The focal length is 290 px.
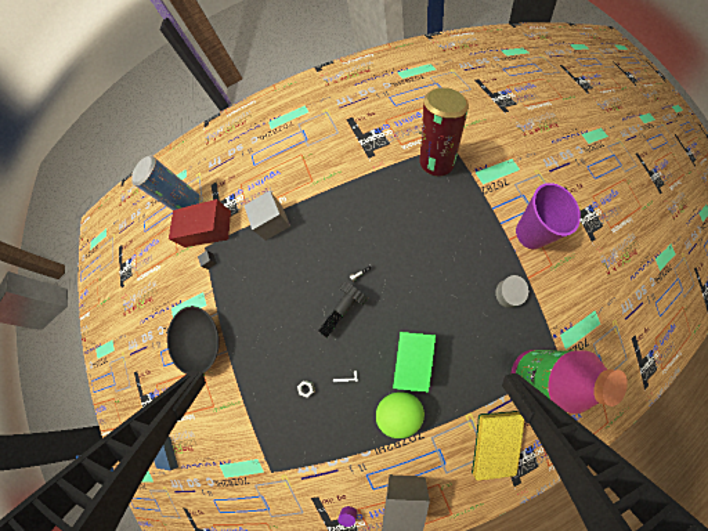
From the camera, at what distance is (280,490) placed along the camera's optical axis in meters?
0.32

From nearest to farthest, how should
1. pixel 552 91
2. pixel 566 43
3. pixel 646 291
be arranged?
1. pixel 646 291
2. pixel 552 91
3. pixel 566 43

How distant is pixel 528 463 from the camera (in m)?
0.28

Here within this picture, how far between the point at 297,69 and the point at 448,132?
207.3 cm

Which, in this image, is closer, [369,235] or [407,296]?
[407,296]

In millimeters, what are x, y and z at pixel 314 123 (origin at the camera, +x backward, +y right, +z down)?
(-467, -70, -251)

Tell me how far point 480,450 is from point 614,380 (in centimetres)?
19.4

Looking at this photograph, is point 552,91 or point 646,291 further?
point 552,91

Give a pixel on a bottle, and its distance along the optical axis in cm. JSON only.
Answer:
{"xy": [571, 378], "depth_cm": 19.1}

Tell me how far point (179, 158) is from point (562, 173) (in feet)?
2.40

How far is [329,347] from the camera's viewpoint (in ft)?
1.20

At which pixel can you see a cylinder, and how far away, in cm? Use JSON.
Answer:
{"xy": [512, 291], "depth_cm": 32.3}

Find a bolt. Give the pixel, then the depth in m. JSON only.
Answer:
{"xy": [342, 307], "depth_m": 0.348}

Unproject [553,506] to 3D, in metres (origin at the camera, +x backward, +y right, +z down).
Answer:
(-0.376, 0.453, 0.547)

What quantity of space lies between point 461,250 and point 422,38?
515 mm

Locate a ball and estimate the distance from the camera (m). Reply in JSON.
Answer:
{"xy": [400, 415], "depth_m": 0.279}

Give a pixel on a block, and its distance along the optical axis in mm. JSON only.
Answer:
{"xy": [414, 361], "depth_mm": 301}

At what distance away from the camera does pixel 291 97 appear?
1.630 ft

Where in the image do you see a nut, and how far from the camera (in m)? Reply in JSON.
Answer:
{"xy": [302, 392], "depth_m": 0.346}

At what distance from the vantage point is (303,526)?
0.983ft

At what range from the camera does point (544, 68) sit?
0.44 metres

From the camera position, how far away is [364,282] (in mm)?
380

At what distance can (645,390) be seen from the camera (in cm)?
26.3
